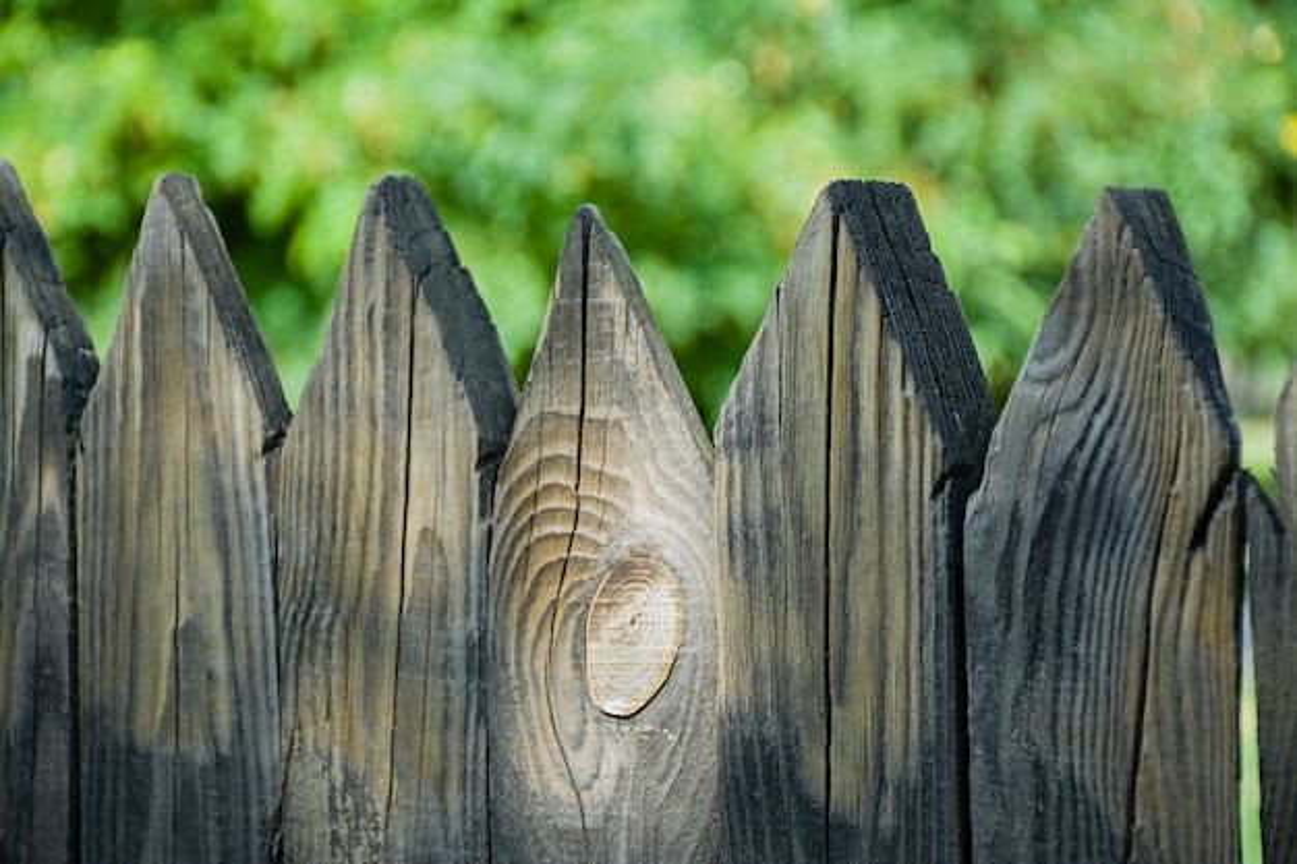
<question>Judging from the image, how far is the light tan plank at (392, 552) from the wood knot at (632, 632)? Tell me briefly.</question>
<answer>approx 12.6 cm</answer>
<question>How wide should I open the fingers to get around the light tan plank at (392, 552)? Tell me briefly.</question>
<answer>Close to 9.0 cm.</answer>
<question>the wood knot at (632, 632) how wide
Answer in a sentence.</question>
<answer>It measures about 3.9 cm.</answer>
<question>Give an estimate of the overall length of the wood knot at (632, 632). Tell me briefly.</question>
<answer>About 6.8 cm.</answer>
